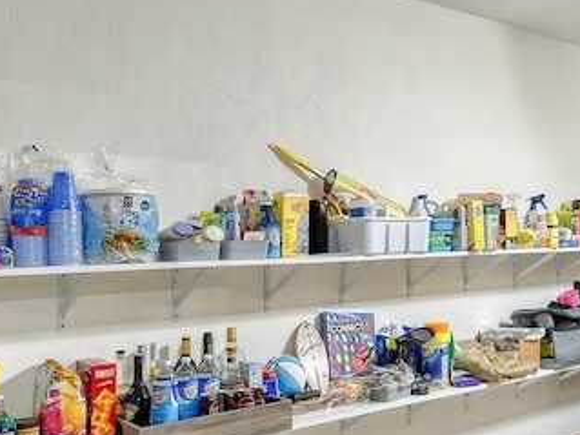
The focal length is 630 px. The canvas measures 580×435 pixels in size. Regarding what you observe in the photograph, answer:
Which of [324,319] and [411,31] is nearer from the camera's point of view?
[324,319]

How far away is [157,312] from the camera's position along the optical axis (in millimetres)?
2164

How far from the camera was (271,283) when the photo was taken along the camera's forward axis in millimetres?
2444

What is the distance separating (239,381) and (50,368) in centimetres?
64

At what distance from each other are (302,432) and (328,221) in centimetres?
85

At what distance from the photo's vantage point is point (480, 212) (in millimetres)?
2841

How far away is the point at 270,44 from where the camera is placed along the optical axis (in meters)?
2.55

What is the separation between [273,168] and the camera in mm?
2542

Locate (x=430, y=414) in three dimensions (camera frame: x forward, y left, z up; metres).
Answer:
(2.92, -0.65, -0.92)

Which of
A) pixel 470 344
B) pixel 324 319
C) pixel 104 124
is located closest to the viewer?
pixel 104 124

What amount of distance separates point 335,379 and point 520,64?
2065mm

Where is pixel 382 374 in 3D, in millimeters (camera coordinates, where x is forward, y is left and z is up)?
(2491, -367, -625)

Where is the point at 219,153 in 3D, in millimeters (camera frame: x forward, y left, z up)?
(2387, 268, 233)

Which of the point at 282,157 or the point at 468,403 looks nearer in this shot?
the point at 282,157

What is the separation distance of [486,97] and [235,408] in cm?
216

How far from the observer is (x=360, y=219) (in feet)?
7.87

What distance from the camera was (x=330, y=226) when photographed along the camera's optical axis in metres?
2.50

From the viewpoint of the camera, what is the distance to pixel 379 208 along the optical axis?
245 cm

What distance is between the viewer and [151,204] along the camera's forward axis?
75.3 inches

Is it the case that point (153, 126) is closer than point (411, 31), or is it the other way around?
point (153, 126)

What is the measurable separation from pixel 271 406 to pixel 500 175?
1985 mm

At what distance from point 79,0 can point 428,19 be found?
1.68 metres

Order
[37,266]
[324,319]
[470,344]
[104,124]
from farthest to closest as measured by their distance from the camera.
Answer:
[470,344] > [324,319] > [104,124] > [37,266]
